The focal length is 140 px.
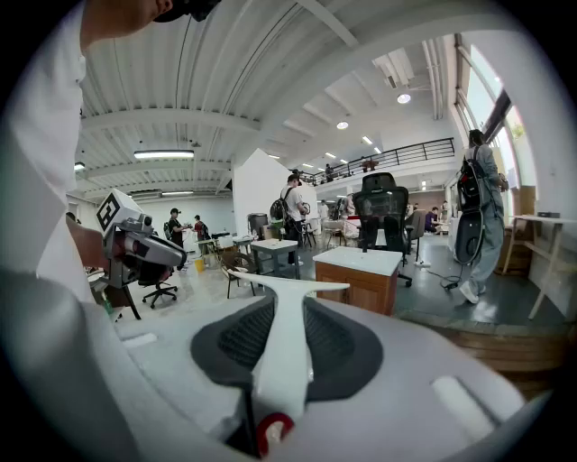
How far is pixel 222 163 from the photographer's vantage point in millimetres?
3343

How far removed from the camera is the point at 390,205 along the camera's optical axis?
1.06 m

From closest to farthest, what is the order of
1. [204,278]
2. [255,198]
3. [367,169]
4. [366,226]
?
[366,226], [204,278], [255,198], [367,169]

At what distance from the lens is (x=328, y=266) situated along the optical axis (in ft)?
3.31

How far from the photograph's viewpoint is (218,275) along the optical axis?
9.375 feet

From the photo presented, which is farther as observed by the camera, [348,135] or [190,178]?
[348,135]

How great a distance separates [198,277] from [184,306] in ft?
4.15

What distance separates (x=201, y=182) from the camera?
4.39 m

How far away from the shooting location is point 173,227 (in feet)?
9.94

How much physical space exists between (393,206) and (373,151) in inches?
235.31

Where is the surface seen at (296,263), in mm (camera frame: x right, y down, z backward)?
(90, 470, -1886)

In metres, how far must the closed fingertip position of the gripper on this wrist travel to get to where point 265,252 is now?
1.76

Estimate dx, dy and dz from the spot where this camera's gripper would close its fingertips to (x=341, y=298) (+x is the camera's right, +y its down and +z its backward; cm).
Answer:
(40.0, 46.3, -83.4)

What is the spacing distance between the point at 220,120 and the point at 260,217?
2.60 m

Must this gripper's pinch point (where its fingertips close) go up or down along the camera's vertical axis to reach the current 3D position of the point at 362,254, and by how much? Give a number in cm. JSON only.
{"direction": "down", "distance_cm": 14.2}

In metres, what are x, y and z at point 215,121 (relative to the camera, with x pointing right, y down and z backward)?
(-1.101, -1.631, -1.552)

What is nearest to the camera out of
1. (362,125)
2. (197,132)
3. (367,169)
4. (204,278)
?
(197,132)

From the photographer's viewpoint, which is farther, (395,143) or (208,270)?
(395,143)

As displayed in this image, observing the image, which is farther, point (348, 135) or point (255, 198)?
point (348, 135)

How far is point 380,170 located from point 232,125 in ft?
19.84

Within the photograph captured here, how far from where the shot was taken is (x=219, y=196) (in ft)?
17.25

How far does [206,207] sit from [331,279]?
5569 mm

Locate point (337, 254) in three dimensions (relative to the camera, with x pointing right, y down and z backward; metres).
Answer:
(0.419, 0.204, -1.146)

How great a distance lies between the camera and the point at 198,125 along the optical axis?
1.79 metres

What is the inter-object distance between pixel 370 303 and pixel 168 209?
6.28 meters

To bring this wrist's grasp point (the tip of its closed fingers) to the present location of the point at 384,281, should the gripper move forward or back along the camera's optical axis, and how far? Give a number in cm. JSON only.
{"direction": "forward", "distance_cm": 58.1}

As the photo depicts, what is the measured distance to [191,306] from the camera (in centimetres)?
162.6
